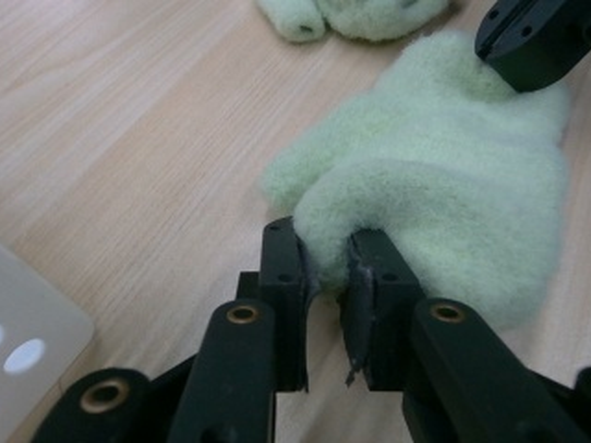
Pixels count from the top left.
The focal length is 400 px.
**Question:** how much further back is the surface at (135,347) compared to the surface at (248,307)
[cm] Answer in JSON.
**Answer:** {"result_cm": 4.6}

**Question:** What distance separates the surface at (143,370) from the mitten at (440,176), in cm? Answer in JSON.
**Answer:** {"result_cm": 9.4}

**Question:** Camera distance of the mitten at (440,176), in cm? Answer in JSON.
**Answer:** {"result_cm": 8.6}

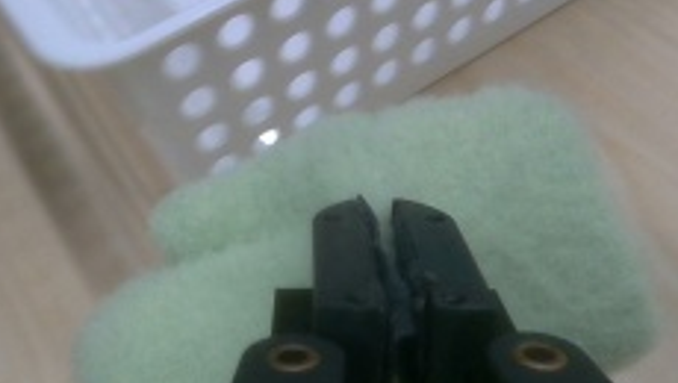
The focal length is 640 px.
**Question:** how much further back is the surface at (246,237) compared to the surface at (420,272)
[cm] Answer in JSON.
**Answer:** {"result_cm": 2.9}

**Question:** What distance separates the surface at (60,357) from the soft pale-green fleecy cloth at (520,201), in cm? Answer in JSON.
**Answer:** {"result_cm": 14.8}

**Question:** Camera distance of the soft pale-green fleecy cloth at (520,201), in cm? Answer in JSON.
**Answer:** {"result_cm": 10.7}

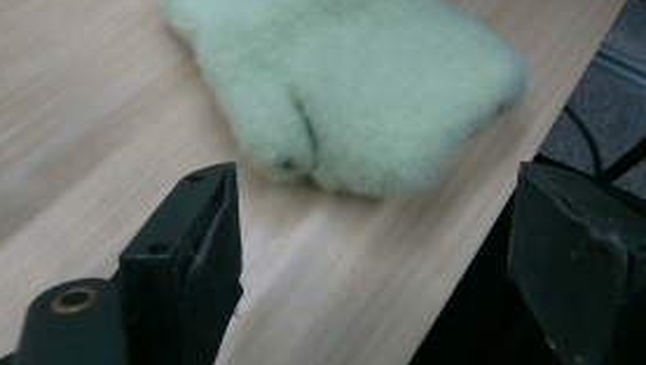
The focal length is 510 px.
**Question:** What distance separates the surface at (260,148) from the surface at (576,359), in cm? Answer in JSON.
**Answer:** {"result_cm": 8.8}

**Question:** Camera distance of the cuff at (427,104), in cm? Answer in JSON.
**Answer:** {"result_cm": 13.7}

